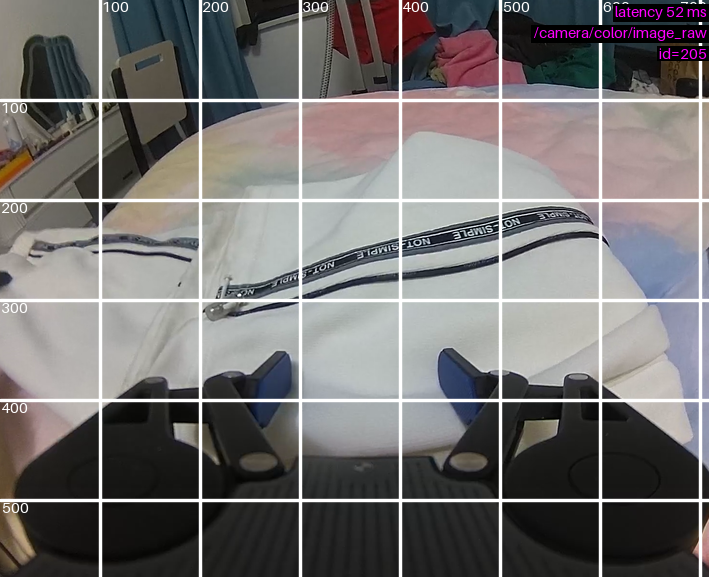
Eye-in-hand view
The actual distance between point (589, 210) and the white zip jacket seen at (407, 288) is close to twenty-two centimetres.
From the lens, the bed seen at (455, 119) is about forty-five centimetres away.
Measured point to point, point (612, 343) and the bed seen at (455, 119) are forty-one centimetres apart.
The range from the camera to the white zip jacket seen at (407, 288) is eighteen centimetres.
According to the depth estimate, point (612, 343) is fourteen centimetres from the camera.
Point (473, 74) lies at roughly one hundred six centimetres from the camera.
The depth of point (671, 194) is twenty-seven centimetres.
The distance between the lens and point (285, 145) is forty-seven centimetres.
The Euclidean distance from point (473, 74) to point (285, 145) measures ninety-six centimetres.
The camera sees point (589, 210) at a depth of twenty-seven centimetres.
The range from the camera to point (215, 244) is twenty-six centimetres.
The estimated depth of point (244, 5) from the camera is one hundred thirty-five centimetres.
